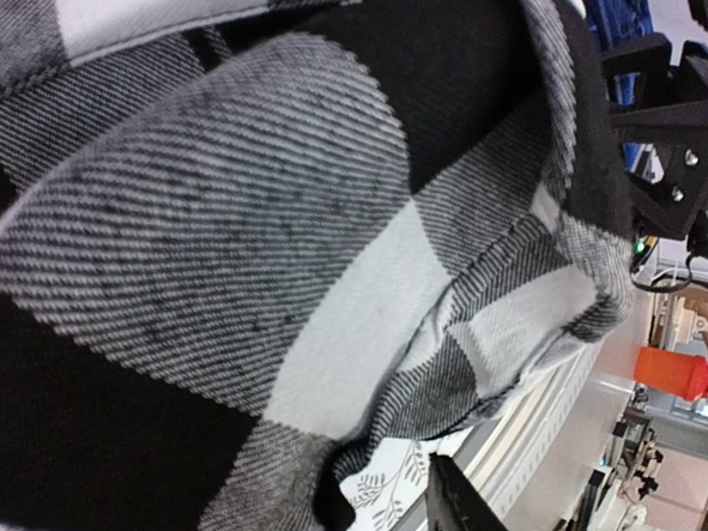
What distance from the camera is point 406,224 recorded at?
0.205 ft

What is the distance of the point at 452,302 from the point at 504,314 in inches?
0.52

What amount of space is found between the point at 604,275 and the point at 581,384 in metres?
0.356

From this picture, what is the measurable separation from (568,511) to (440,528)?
0.643 m

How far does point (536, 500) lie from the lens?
13.61 inches

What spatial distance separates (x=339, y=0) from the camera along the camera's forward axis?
0.079m

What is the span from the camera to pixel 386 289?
67 mm

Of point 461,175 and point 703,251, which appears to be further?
point 703,251

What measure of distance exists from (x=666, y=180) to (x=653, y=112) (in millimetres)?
37

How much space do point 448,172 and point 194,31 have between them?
0.052 meters

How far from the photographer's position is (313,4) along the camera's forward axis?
0.075 meters

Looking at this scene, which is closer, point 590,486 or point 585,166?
point 585,166

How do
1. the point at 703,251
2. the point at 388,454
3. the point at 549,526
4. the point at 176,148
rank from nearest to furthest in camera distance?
the point at 176,148, the point at 388,454, the point at 703,251, the point at 549,526

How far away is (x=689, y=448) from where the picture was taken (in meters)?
2.527

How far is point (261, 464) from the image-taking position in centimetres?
6.0

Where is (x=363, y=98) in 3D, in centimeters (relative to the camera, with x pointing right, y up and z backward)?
(0.1, 2.1, -4.8)

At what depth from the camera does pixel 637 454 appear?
221.5 centimetres

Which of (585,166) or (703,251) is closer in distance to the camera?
(585,166)

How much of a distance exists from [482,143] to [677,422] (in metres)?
4.763

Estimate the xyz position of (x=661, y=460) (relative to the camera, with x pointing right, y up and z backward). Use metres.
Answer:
(2.491, -1.580, -2.393)

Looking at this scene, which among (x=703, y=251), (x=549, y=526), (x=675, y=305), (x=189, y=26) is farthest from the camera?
(x=675, y=305)

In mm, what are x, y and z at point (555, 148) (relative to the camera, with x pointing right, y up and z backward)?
(29, 17, -52)

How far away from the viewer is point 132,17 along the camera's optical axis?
5.3 cm
